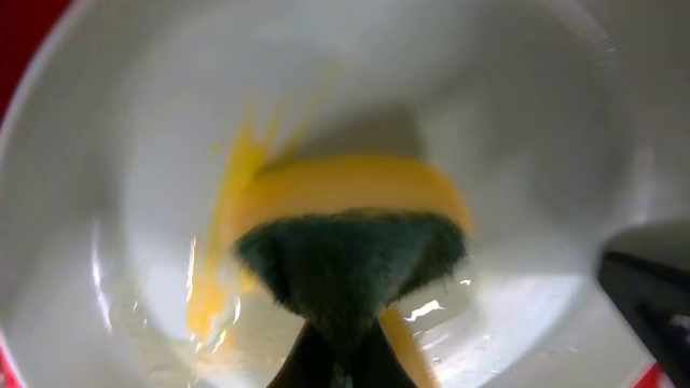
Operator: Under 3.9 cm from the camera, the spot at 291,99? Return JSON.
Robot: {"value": false}
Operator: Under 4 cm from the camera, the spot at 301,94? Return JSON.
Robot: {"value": false}
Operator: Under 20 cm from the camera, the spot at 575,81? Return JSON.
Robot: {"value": true}
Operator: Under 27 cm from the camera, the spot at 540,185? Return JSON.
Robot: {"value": true}
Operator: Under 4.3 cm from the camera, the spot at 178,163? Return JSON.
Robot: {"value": false}
